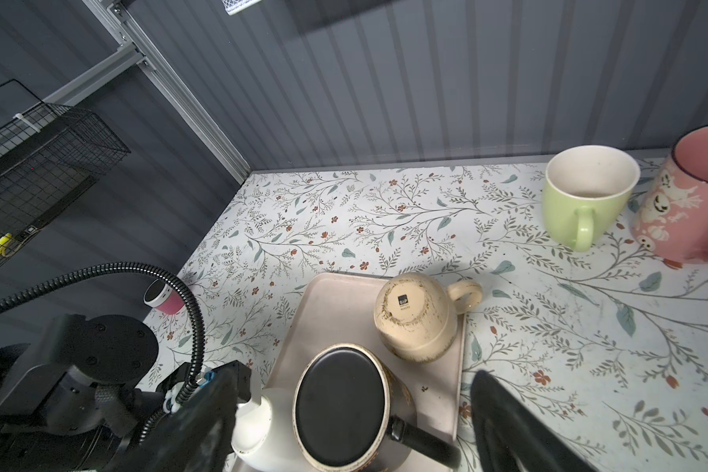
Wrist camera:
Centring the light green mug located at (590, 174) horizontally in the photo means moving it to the left.
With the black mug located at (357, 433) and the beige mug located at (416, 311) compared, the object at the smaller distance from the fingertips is the black mug.
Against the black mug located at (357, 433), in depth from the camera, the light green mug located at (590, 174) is farther.
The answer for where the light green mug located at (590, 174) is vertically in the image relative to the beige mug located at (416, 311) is up.
